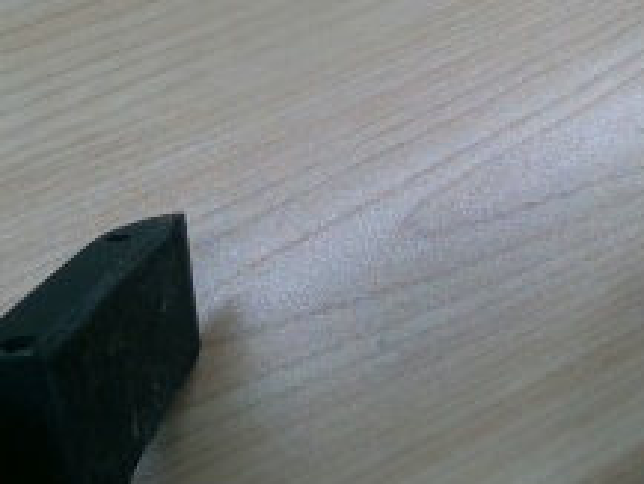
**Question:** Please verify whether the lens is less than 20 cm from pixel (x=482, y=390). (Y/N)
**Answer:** Y

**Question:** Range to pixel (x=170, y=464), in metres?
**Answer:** Roughly 0.101 m from the viewpoint.

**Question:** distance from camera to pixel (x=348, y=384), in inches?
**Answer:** 4.0 in or so.

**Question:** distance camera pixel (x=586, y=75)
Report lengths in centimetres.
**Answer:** Close to 12.2 cm.

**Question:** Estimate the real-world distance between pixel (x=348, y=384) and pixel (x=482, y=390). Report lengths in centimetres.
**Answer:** 2.1 cm or so.

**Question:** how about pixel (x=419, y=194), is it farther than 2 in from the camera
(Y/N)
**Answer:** Y

